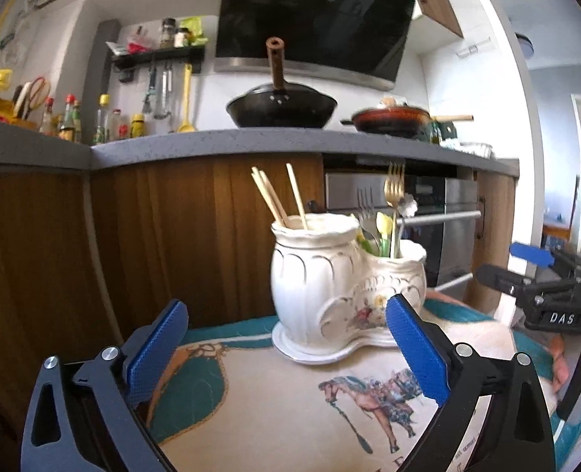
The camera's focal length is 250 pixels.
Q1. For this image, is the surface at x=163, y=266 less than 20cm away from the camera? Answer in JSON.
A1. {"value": false}

